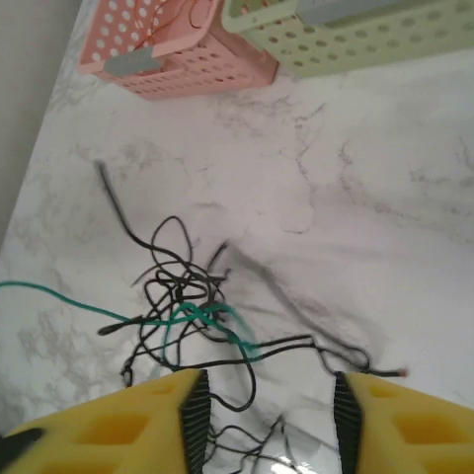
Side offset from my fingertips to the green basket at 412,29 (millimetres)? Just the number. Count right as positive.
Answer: 80
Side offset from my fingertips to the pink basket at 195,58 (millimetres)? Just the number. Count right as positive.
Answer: -63
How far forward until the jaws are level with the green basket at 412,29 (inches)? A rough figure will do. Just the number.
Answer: 7
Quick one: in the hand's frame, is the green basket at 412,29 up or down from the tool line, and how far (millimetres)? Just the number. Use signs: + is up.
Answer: 85
